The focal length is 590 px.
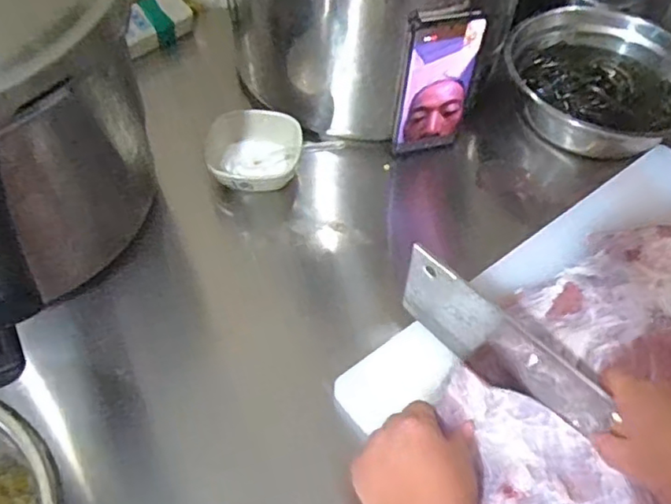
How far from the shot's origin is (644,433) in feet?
1.13

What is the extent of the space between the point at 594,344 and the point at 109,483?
61.8 centimetres

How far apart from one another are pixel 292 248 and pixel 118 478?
1.236ft

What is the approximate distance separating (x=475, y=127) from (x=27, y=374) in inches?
25.21

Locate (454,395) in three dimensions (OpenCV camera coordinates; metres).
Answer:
(0.089, 0.108, 0.448)

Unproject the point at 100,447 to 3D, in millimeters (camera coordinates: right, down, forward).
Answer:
(-298, 248, 755)

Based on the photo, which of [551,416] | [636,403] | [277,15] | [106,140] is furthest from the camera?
[277,15]

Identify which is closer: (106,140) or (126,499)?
(106,140)

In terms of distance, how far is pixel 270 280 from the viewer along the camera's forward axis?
2.803 ft

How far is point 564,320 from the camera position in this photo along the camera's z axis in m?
0.48

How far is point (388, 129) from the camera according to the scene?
2.180 ft

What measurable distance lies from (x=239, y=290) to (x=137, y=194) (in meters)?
0.31

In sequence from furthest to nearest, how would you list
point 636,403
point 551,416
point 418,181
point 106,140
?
1. point 418,181
2. point 106,140
3. point 551,416
4. point 636,403

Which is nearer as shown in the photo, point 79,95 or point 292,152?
point 79,95

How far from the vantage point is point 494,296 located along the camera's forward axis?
21.11 inches

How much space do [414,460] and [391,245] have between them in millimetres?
407

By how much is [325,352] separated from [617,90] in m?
0.52

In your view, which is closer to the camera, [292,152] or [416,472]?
[416,472]

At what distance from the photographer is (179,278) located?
2.587 ft

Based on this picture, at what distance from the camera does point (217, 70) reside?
995 millimetres

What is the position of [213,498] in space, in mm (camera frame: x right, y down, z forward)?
(-171, 345, 830)

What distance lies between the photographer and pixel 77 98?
0.47 metres

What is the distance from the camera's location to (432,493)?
14.20 inches
